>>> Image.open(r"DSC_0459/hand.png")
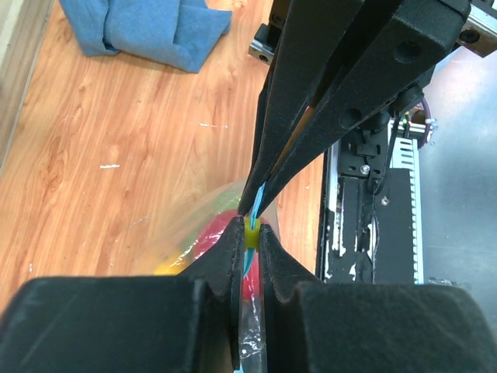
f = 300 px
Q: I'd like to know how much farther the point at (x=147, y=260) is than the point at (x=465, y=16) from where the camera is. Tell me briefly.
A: It's 291 mm farther away.
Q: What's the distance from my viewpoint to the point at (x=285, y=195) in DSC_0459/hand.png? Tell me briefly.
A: 415 mm from the camera.
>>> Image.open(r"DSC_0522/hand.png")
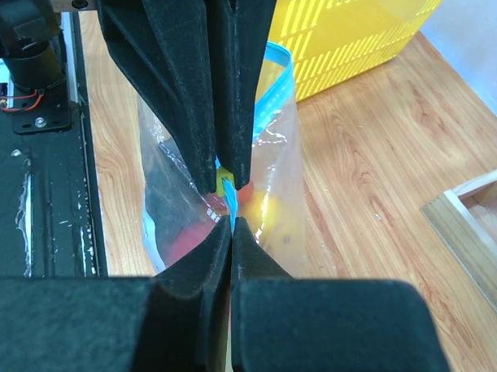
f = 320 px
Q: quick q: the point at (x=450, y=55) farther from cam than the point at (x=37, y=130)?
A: Yes
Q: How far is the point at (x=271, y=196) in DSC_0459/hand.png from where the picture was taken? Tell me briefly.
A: Approximately 153 mm.
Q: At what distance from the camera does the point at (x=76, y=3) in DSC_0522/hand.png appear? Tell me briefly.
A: Looks like 124 mm.
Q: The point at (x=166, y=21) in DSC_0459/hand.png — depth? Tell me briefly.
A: The camera is 421 mm from the point at (x=166, y=21) in DSC_0459/hand.png.
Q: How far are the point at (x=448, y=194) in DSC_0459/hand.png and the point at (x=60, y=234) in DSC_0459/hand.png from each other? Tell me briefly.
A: Approximately 530 mm.
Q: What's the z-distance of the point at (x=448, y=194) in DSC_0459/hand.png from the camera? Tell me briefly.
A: Maybe 427 mm.
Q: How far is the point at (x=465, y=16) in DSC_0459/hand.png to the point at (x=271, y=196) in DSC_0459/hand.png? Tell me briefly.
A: approx 100 mm
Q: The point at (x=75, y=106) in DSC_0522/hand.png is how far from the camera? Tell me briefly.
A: That's 452 mm.
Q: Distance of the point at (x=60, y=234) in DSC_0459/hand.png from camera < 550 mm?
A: Yes
